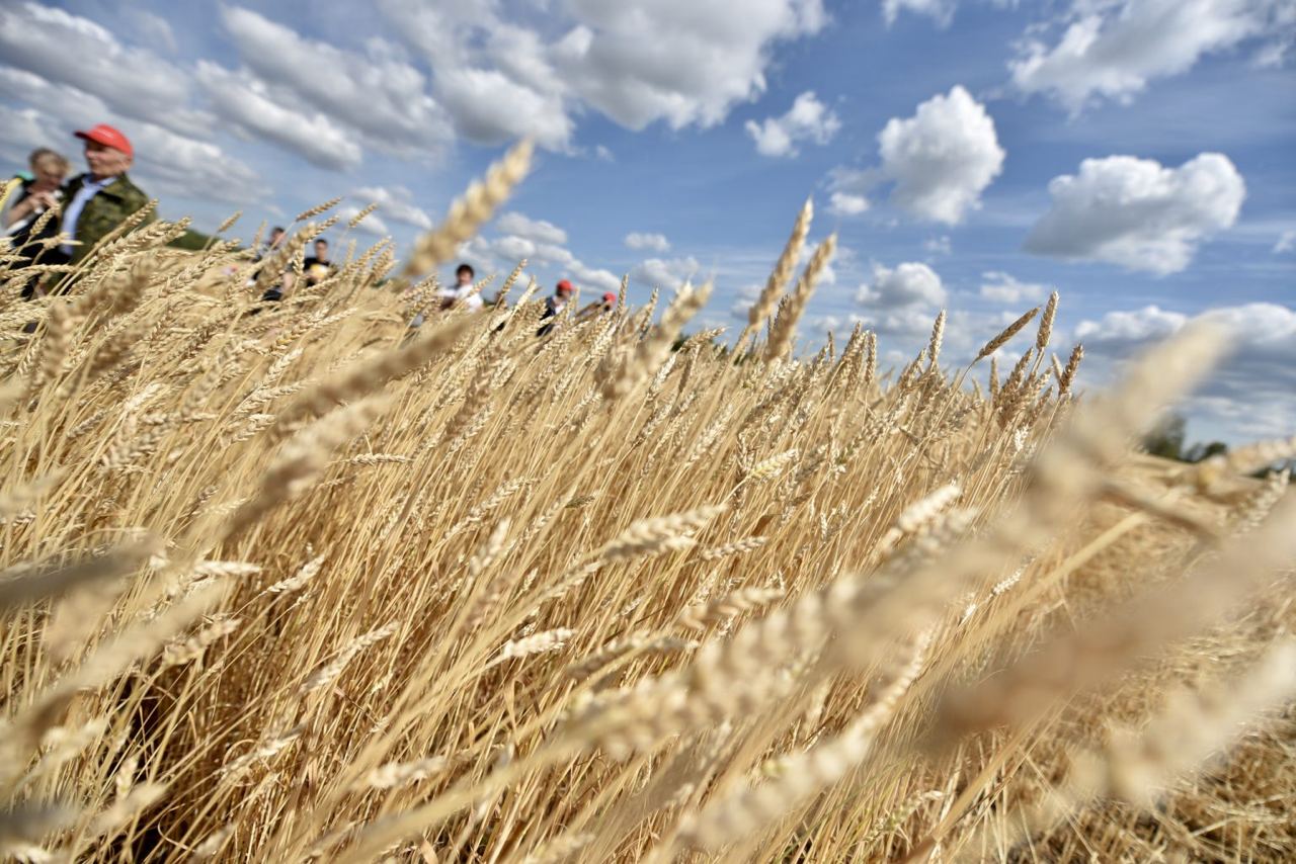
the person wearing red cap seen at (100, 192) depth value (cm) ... 371.2
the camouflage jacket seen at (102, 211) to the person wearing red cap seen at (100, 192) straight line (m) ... 0.086
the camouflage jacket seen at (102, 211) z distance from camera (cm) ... 372.5
